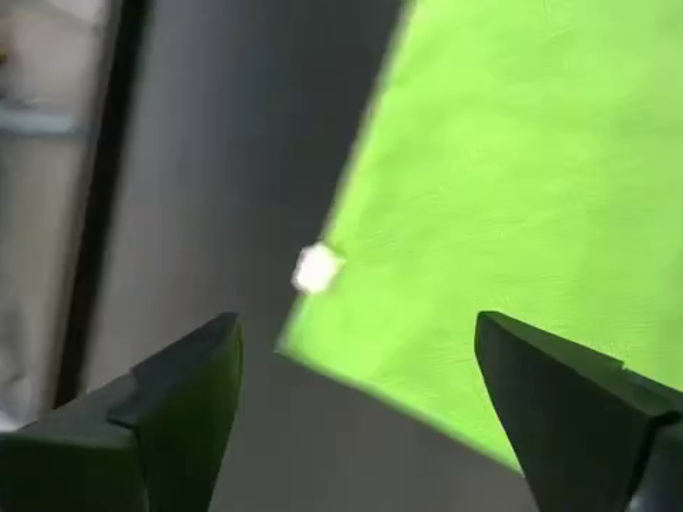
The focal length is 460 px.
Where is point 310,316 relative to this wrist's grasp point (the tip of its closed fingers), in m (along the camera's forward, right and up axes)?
(0.150, -0.022, -0.014)

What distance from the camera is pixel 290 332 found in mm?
264

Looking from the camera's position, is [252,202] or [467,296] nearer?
[467,296]

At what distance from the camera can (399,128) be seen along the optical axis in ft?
0.810

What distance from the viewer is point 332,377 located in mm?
250

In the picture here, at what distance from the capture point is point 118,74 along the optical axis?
1.138 feet

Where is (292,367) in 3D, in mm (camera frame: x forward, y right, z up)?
(261, -28, -64)

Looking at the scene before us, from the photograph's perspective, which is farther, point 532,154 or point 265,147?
point 265,147

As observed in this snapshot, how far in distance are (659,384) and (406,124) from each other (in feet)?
0.642

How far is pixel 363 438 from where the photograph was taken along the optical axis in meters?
0.239

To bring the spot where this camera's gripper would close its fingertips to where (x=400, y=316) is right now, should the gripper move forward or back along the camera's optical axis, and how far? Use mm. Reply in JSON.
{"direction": "forward", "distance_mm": 128}

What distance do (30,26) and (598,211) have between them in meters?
2.145

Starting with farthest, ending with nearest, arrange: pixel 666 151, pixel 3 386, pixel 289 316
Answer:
pixel 3 386, pixel 289 316, pixel 666 151

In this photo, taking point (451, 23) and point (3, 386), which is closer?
point (451, 23)

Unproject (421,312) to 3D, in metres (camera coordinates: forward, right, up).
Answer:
(0.233, 0.040, -0.028)

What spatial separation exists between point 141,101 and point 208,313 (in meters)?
0.172

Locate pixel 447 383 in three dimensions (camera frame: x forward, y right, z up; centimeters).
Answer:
(22.4, 5.1, -6.1)

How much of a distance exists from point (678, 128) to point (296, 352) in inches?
8.10

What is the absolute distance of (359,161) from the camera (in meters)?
0.255

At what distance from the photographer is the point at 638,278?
195 millimetres

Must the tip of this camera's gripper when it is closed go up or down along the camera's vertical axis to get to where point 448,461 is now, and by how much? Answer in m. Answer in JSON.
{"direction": "down", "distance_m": 0.078}

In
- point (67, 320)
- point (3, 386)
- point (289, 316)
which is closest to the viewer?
point (289, 316)

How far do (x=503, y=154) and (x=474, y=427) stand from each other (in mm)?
129

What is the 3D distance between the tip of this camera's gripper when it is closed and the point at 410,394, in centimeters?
13.4

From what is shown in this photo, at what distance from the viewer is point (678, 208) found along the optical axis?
192 mm

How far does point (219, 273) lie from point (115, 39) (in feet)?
0.695

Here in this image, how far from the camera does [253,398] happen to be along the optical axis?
0.270 metres
